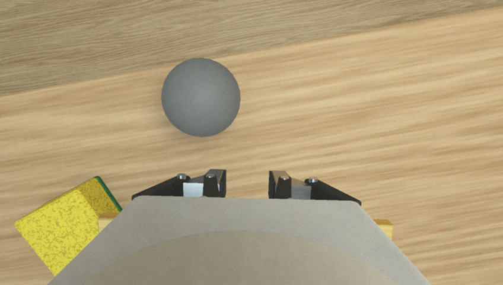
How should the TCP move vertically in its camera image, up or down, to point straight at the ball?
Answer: up
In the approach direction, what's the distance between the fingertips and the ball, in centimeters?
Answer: 4.9
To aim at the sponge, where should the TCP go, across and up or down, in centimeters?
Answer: 16.5 left, 6.6 down
